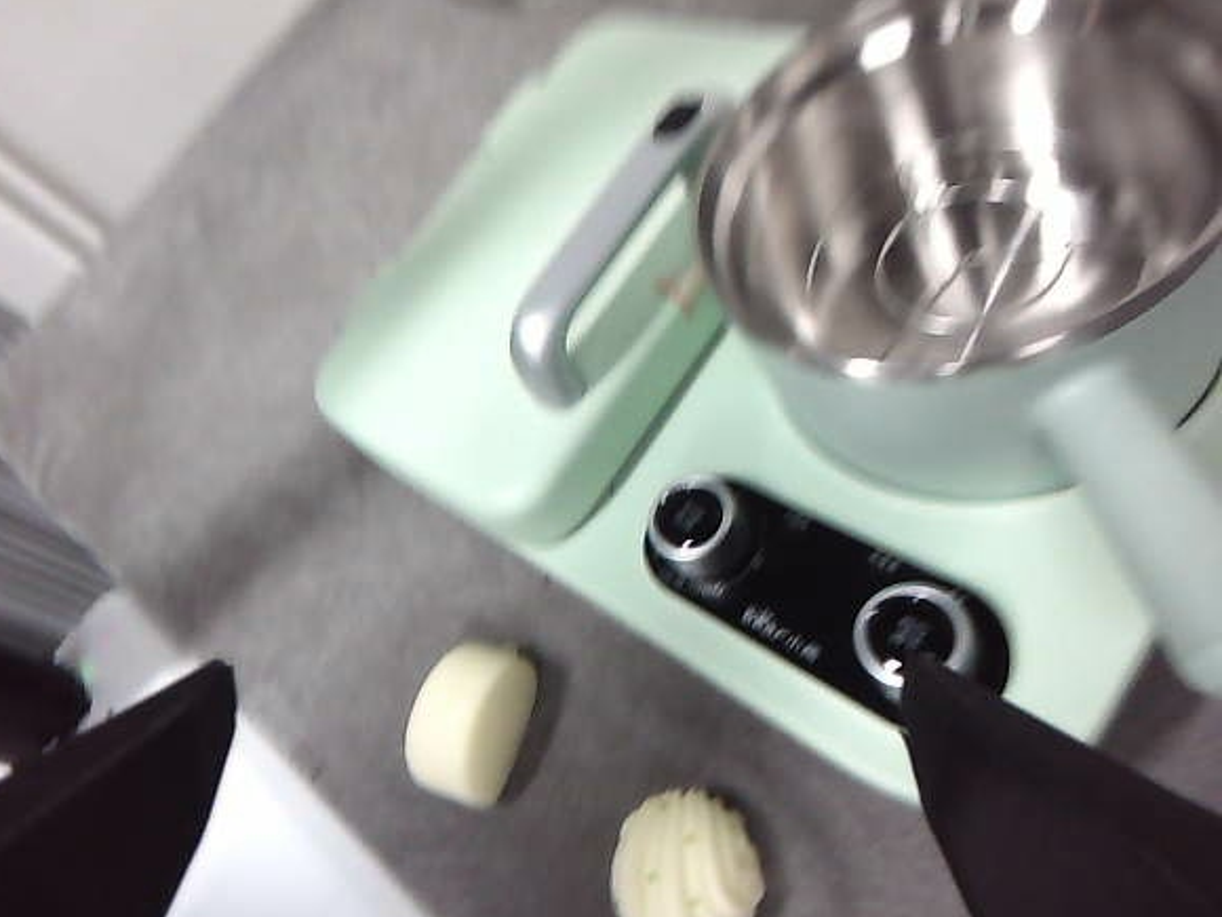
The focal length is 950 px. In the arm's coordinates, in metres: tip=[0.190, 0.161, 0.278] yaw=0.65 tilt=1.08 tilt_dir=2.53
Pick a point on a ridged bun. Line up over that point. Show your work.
Ridged bun: pixel (685, 878)
Where the gripper would land: below the image
Error right in the image ≈ -0.077 m
Error up in the image ≈ 0.029 m
Image right, in the arm's axes = (cos(yaw), sin(yaw)) = (cos(0.65), sin(0.65)) = (0.796, 0.605)
Image up, in the arm's axes = (-sin(yaw), cos(yaw)) = (-0.605, 0.796)
Move = error right × image right + error up × image up = -0.077 × (0.796, 0.605) + 0.029 × (-0.605, 0.796) = (-0.079, -0.024) m
Goal = tip + move = (0.190, 0.161) + (-0.079, -0.024) = (0.111, 0.137) m
Distance to move = √((-0.079)² + (-0.024)²) = 0.083 m
Lined up already (within 0.02 m)? 0.083 ≥ 0.02, so no
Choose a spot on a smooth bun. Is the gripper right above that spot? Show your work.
Smooth bun: pixel (468, 724)
Where the gripper would land: below the image
Error right in the image ≈ -0.158 m
Error up in the image ≈ 0.091 m
Image right, in the arm's axes = (cos(yaw), sin(yaw)) = (cos(0.65), sin(0.65)) = (0.796, 0.605)
Image up, in the arm's axes = (-sin(yaw), cos(yaw)) = (-0.605, 0.796)
Move = error right × image right + error up × image up = -0.158 × (0.796, 0.605) + 0.091 × (-0.605, 0.796) = (-0.181, -0.023) m
Goal = tip + move = (0.190, 0.161) + (-0.181, -0.023) = (0.009, 0.138) m
Distance to move = √((-0.181)² + (-0.023)²) = 0.182 m
Lined up (within 0.02 m)? 0.182 ≥ 0.02, so no
